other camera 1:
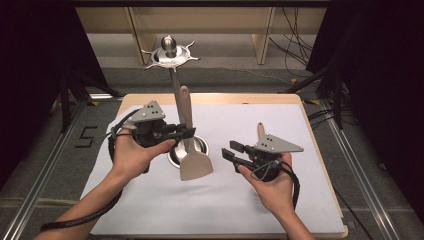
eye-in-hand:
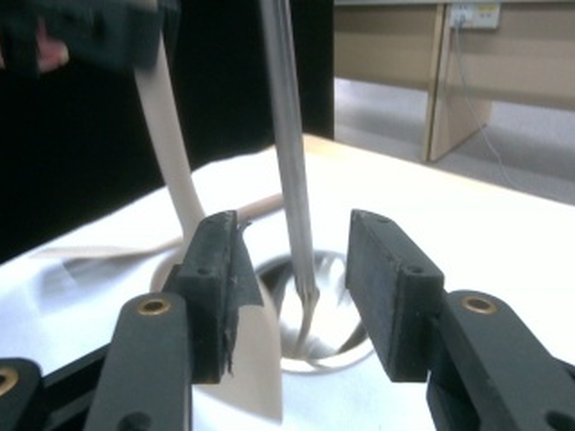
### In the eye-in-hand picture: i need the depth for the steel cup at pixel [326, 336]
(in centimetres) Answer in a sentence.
That's 32.3 cm.

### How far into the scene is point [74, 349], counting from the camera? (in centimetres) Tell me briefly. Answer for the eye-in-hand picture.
Around 33.1 cm.

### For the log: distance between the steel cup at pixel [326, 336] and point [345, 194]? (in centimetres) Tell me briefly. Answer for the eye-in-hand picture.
Somewhere around 22.6 cm.

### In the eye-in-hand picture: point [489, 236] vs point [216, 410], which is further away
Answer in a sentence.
The farther one is point [489, 236].

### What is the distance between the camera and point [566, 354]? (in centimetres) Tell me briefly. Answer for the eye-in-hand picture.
29.9 cm, roughly.

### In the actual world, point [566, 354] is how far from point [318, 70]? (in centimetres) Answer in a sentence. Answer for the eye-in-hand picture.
I get 125.6 cm.

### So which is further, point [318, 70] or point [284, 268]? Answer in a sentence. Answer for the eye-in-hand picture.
It's point [318, 70].

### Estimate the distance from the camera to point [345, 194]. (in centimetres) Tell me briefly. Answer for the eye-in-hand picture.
About 50.6 cm.

